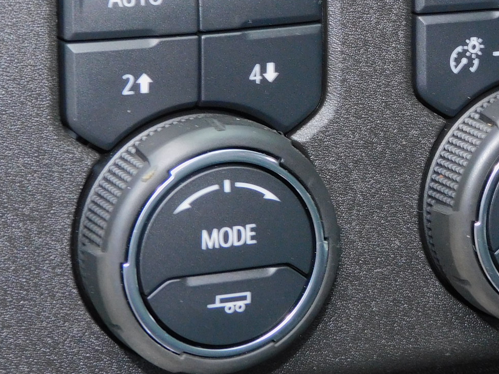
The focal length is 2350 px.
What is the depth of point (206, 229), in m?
0.406
